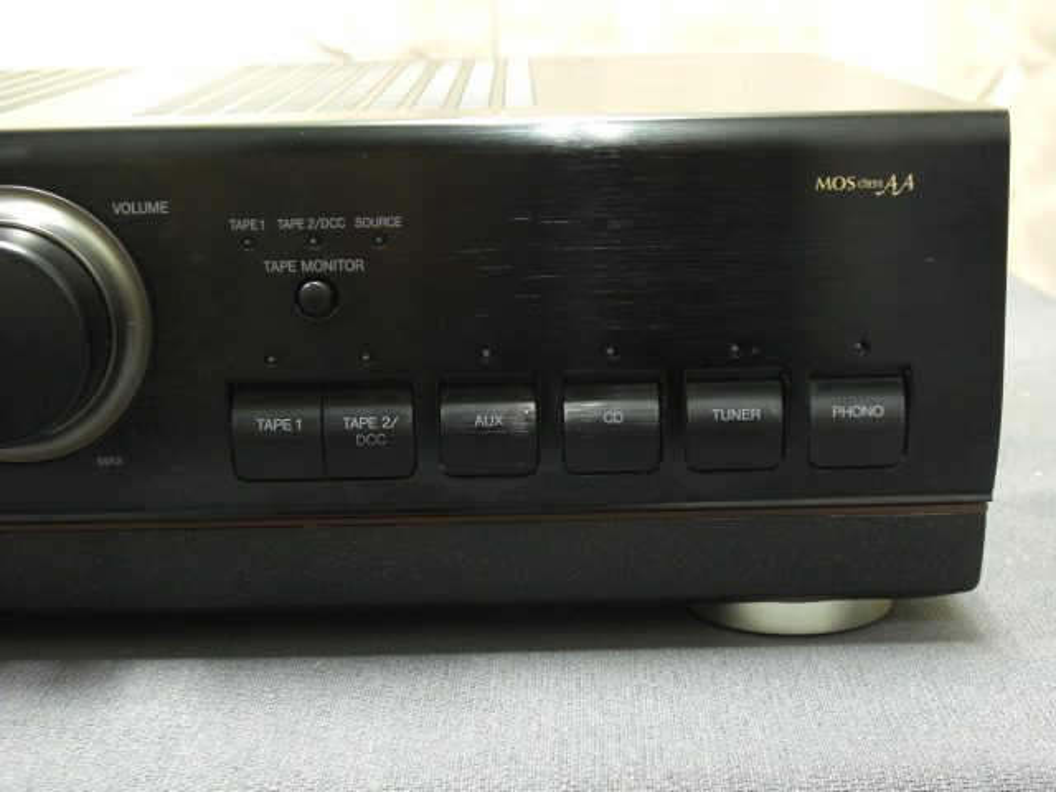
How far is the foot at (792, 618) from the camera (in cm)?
51.4
